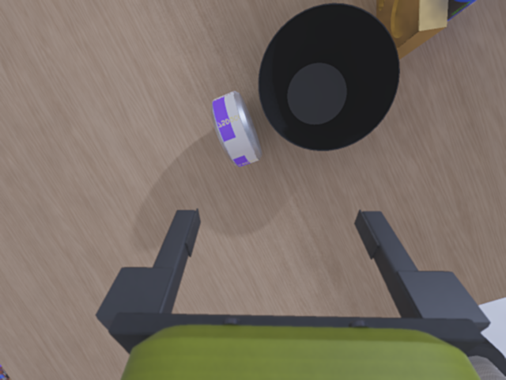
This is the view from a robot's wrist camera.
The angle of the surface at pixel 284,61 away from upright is 32°.
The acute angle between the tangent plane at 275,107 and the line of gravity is 31°.
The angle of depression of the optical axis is 77°.
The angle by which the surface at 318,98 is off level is 0°.
